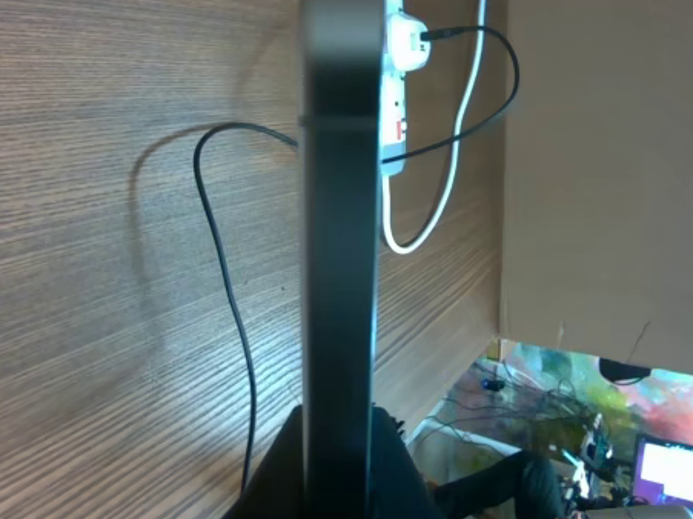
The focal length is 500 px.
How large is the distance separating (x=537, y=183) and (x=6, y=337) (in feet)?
2.47

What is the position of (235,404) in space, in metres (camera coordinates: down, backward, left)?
(0.119, -0.409, 0.091)

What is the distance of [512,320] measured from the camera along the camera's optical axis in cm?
90.4

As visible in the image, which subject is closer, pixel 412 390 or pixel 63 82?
pixel 63 82

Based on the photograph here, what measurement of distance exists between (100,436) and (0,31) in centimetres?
24.0

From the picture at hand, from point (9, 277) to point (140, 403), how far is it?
0.12 m

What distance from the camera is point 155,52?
0.31m

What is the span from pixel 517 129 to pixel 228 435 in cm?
64.9

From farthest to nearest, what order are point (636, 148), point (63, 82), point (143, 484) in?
point (636, 148) > point (143, 484) > point (63, 82)

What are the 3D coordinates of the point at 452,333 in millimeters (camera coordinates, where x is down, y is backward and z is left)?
(112, -754, -159)

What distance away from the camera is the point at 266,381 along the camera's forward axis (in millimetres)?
437

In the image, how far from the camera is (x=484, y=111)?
743mm

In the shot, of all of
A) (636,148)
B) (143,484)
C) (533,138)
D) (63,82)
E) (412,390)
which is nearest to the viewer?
(63,82)

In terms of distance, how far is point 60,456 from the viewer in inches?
11.69

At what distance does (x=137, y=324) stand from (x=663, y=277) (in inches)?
29.06

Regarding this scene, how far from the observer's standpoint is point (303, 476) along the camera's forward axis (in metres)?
0.07

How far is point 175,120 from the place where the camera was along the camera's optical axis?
331 mm

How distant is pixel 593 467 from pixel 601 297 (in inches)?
58.33

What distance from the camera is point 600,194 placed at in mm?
760

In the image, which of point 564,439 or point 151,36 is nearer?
point 151,36

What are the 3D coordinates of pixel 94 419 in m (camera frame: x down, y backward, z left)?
(0.101, -0.312, 0.159)

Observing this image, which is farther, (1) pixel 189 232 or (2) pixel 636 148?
(2) pixel 636 148

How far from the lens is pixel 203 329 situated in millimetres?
372
